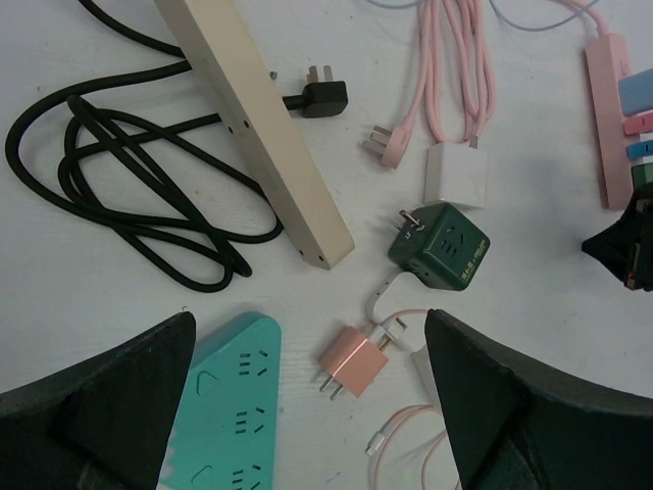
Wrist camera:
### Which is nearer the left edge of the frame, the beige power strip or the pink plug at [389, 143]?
the beige power strip

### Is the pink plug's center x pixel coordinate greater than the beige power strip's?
yes

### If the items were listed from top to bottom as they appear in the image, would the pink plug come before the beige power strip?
no

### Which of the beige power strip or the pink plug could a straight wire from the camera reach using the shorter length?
the beige power strip

